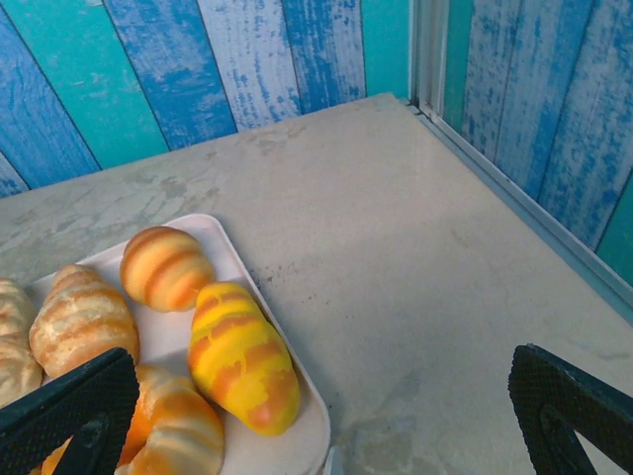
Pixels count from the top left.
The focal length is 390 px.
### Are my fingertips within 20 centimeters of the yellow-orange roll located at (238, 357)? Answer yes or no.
yes

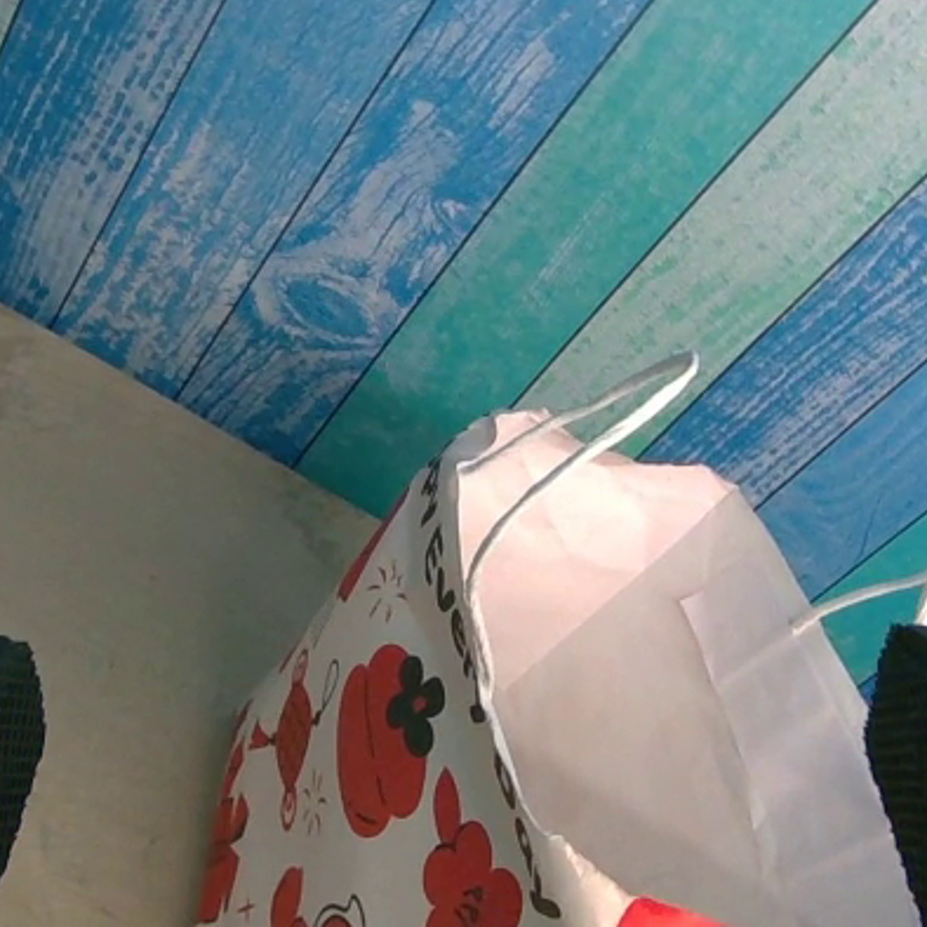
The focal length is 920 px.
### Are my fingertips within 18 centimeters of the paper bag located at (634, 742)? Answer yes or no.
no

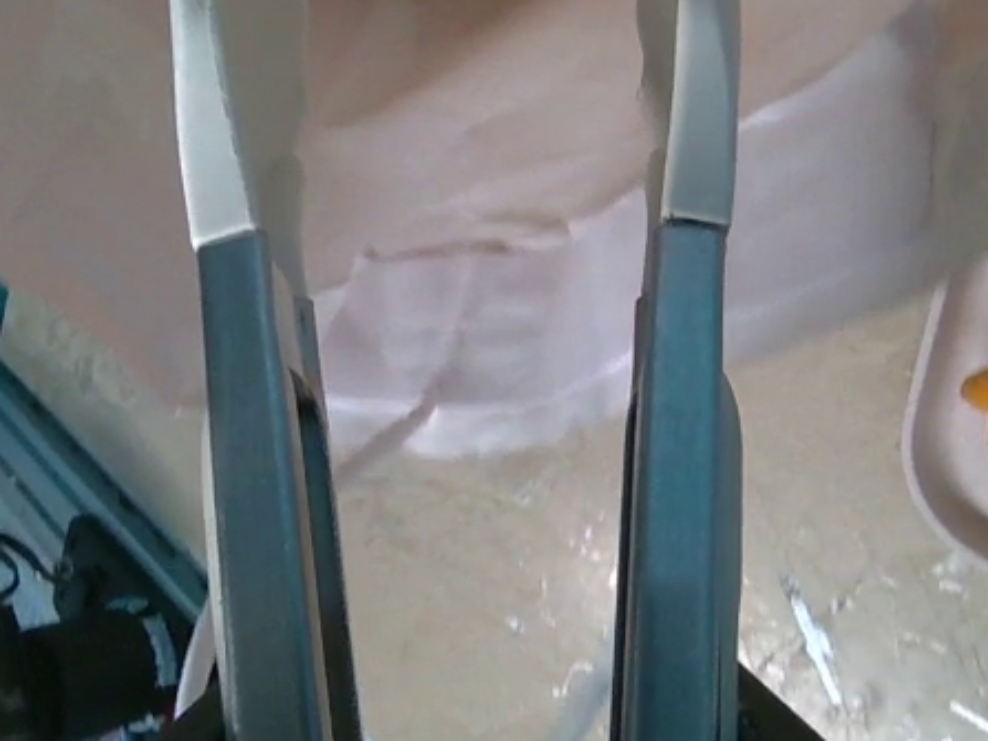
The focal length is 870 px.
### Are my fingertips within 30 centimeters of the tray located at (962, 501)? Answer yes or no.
yes

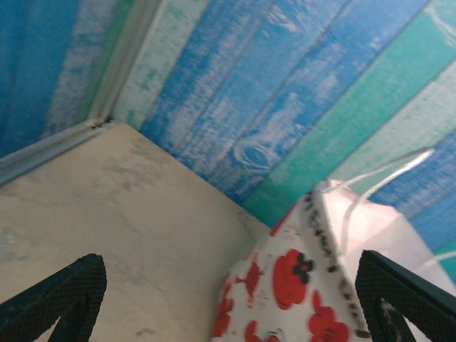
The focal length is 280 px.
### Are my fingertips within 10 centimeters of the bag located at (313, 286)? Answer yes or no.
no

